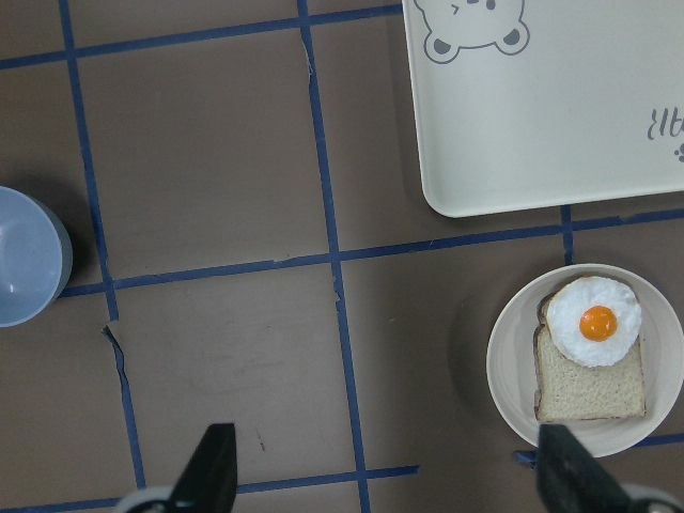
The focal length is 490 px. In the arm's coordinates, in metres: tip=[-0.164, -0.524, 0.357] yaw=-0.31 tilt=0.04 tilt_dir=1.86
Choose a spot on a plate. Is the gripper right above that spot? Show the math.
Plate: at (511, 378)
Spot straight below the gripper: (363, 286)
Gap right in the image ≈ 0.154 m
Gap up in the image ≈ -0.098 m
Image right, in the arm's axes = (cos(yaw), sin(yaw)) = (cos(-0.31), sin(-0.31)) = (0.952, -0.305)
Image up, in the arm's axes = (-sin(yaw), cos(yaw)) = (0.305, 0.952)
Move = gap right · image right + gap up · image up = 0.154 · (0.952, -0.305) + (-0.098) · (0.305, 0.952) = (0.117, -0.140) m
Goal = tip + move = (-0.164, -0.524) + (0.117, -0.140) = (-0.047, -0.664) m
Length of the move = √(0.117² + (-0.140)²) = 0.182 m
Lined up (within 0.02 m)? 0.182 ≥ 0.02, so no
